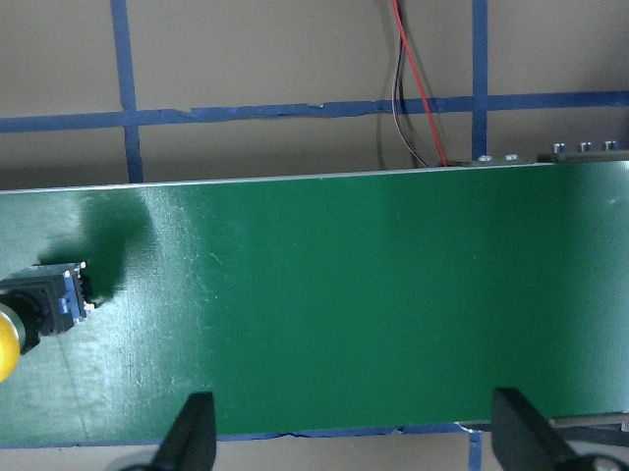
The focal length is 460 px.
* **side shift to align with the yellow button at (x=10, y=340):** 0.15 m left
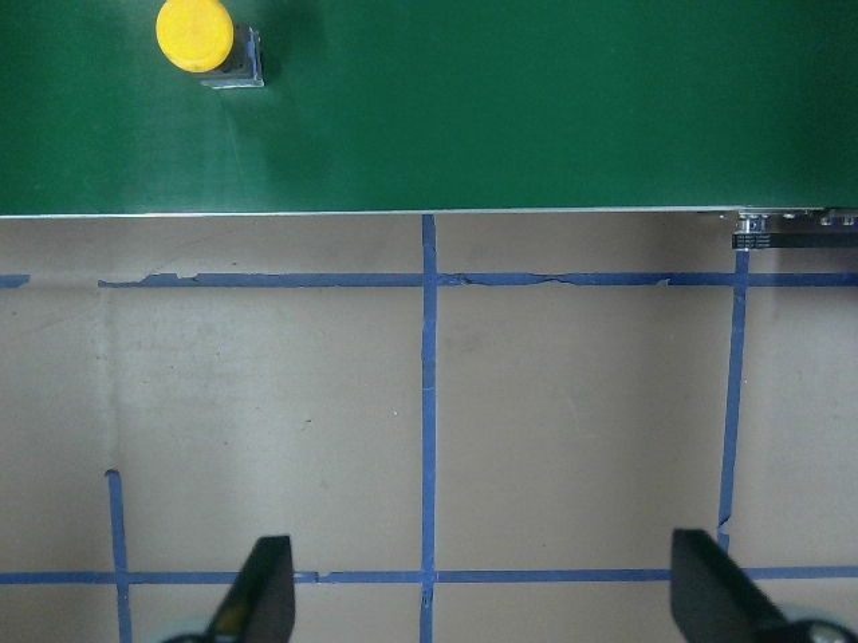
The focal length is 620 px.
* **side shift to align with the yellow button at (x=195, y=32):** 0.14 m left
